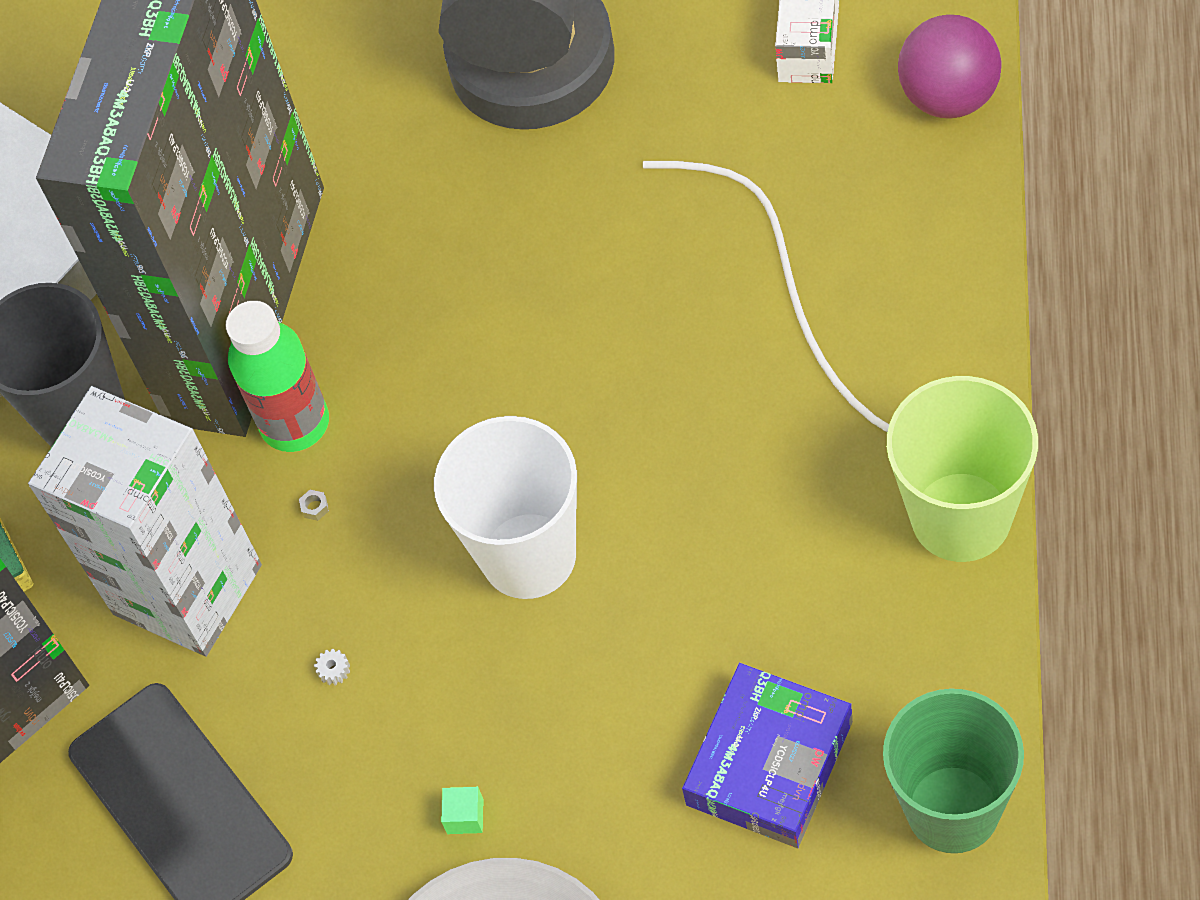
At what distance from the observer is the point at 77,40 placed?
1.924 metres

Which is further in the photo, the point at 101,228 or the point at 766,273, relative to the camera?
the point at 766,273

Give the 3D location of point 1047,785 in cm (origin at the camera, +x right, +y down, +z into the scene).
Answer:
(39.9, 29.9, 246.2)

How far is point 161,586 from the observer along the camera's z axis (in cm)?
160.4

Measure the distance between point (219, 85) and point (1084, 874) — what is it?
3.884 feet

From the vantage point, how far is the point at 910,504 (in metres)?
1.612

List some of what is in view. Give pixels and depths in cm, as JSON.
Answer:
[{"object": "cube", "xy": [462, 810], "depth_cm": 160.5}]

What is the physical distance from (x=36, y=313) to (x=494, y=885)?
0.463 metres

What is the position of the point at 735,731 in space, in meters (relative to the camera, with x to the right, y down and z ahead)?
(0.078, 0.163, 1.600)

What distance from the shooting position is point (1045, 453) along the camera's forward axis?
2615mm

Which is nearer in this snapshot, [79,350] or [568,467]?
[568,467]

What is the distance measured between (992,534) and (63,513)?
54.0 centimetres

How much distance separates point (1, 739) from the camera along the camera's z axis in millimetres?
1657

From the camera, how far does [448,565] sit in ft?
5.589

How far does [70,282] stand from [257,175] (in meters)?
0.167

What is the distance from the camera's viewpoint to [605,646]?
1.666m

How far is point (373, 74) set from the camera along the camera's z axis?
1.883 meters
